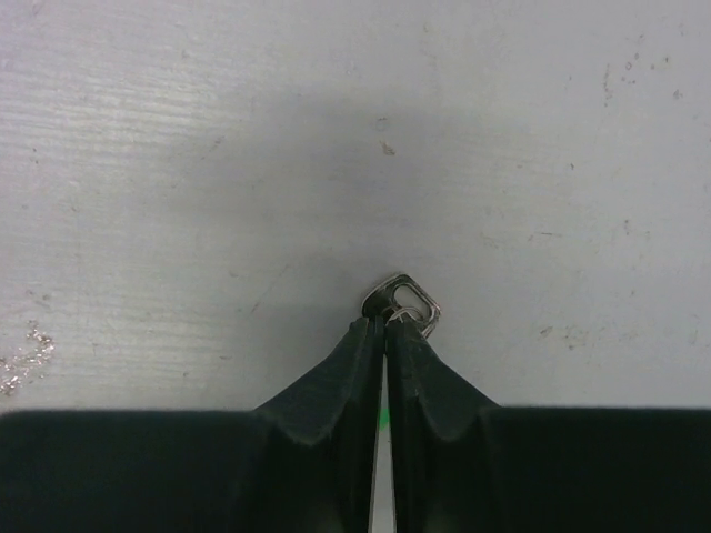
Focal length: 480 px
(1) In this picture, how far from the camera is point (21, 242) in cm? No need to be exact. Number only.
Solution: 13
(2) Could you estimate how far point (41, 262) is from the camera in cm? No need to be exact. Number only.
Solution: 13
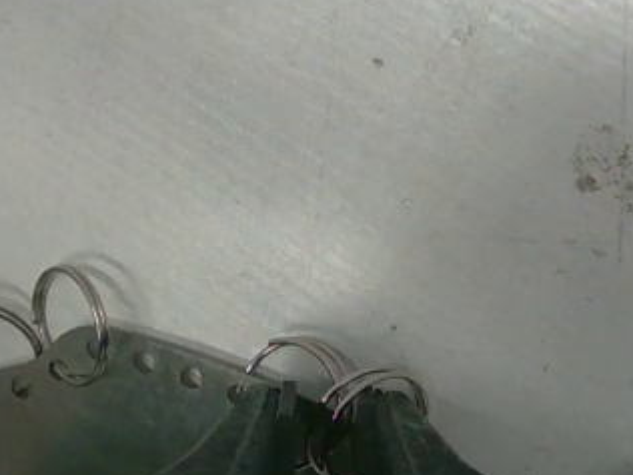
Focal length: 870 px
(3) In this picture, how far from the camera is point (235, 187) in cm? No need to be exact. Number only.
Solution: 15
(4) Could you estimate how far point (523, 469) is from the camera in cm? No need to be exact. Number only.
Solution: 15
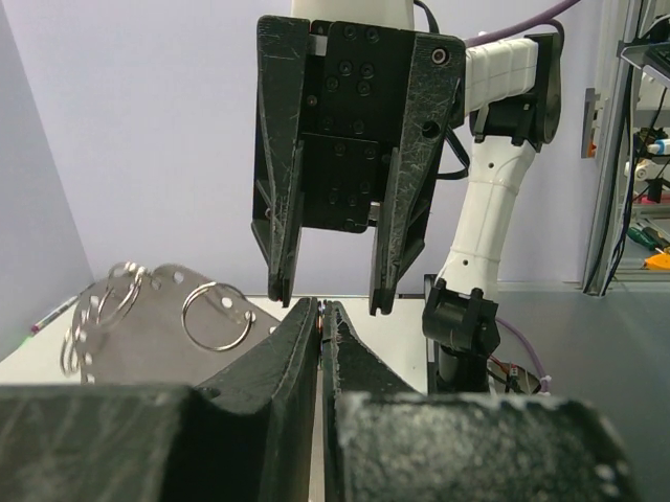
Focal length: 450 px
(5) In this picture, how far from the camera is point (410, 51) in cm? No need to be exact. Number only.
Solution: 20
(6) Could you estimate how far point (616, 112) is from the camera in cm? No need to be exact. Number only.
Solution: 69
